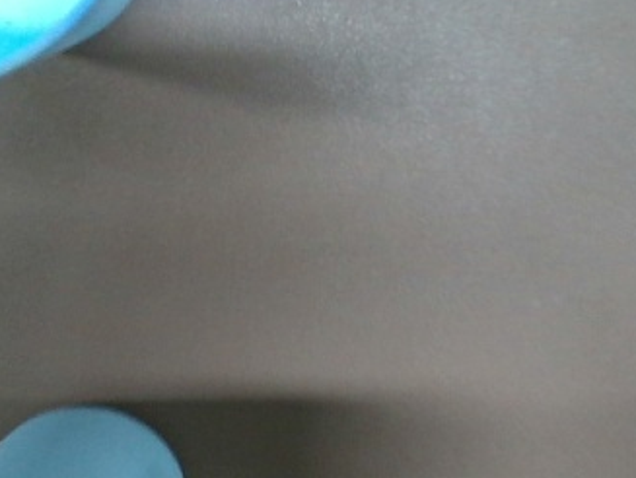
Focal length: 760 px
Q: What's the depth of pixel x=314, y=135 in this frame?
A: I'd say 211 mm.
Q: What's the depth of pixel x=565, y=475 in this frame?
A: It's 236 mm away.
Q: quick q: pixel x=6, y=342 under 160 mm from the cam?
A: No
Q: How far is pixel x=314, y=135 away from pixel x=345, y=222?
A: ~26 mm
